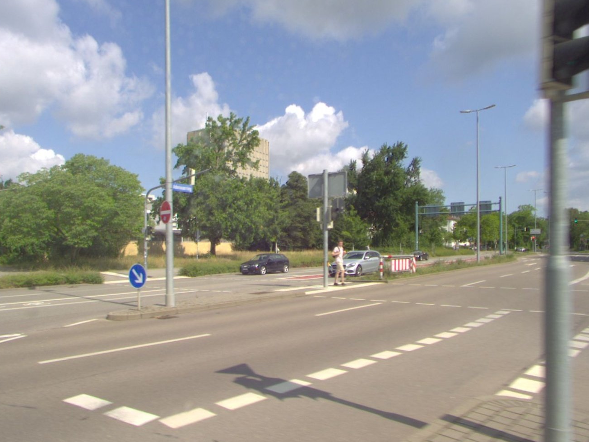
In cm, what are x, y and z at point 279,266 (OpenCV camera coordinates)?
(-113, 309, 3117)

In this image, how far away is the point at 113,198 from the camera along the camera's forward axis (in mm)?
28754

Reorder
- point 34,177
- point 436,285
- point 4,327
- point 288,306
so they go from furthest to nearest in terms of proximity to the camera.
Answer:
point 34,177
point 436,285
point 288,306
point 4,327

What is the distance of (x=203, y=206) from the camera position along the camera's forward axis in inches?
1608

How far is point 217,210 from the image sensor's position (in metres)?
41.3

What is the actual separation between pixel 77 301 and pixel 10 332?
635 centimetres

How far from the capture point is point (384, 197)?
7624cm

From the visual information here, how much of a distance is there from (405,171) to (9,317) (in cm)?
7426

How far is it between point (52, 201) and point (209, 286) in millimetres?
15587

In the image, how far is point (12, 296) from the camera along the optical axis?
16.2 metres

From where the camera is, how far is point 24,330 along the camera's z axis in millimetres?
8337

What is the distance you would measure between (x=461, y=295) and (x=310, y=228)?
44977 mm

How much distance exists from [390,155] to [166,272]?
5711 centimetres

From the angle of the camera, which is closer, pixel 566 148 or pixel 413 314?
pixel 566 148

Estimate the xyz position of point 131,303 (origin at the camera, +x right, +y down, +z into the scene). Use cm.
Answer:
(-510, 247, 1337)

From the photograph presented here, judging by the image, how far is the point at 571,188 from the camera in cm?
315

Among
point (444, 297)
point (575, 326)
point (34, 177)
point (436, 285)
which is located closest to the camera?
point (575, 326)

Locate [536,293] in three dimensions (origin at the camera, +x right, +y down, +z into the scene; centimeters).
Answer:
(771, 226, 1487)

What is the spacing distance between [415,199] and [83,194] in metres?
58.5

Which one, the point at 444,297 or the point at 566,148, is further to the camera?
the point at 444,297

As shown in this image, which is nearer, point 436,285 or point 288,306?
point 288,306

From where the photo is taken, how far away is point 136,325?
902cm

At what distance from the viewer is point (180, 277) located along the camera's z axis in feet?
90.1
